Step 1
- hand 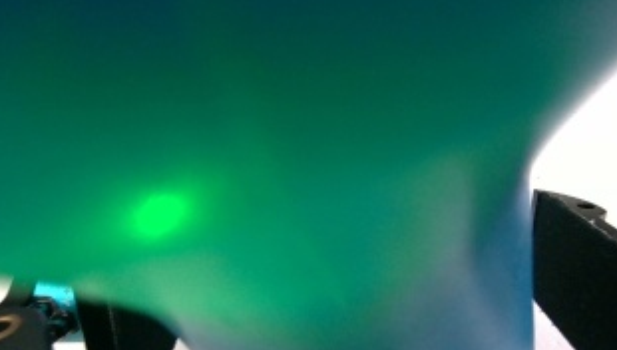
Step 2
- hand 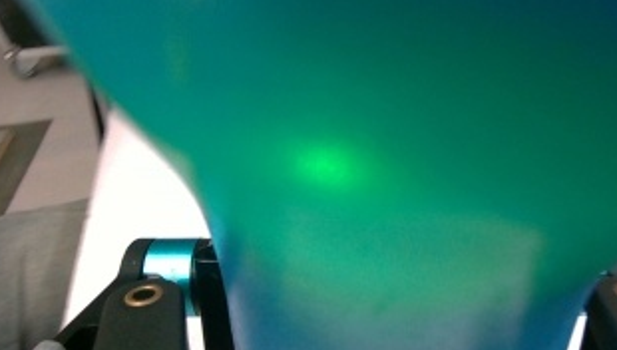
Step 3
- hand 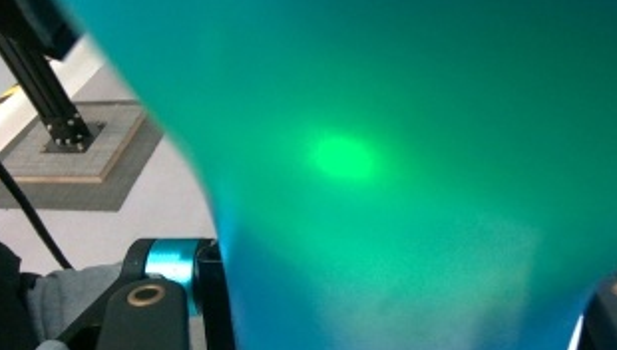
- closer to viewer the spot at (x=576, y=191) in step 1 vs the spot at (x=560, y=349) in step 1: the spot at (x=560, y=349) in step 1
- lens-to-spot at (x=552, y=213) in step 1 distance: 8.8 cm
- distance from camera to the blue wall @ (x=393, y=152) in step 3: 4.8 cm
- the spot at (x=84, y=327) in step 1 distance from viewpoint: 6.9 cm
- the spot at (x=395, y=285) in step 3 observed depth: 5.6 cm
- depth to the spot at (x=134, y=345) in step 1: 7.5 cm
